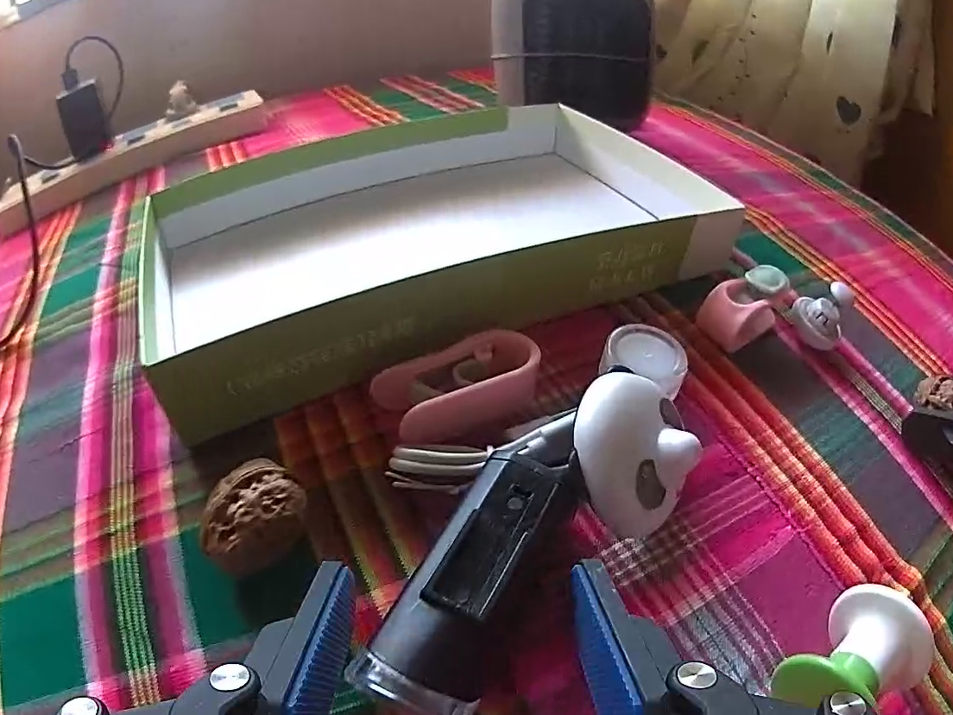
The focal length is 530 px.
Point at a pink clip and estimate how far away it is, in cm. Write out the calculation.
Pixel: (467, 386)
Opposite edges: (404, 412), (540, 360)
Span in pixels = √((540 - 404)² + (412 - 360)²) = 146 px
Actual span ≈ 4.2 cm
Distance = focal length × actual span / span in pixels = 530 × 4.2 / 146 = 15.2 cm
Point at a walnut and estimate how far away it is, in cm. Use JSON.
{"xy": [255, 507], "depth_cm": 11.7}
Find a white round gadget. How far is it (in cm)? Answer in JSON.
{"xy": [634, 448], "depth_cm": 12.7}
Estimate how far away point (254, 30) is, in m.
0.426
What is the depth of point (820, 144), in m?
0.667
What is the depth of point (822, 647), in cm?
11.2
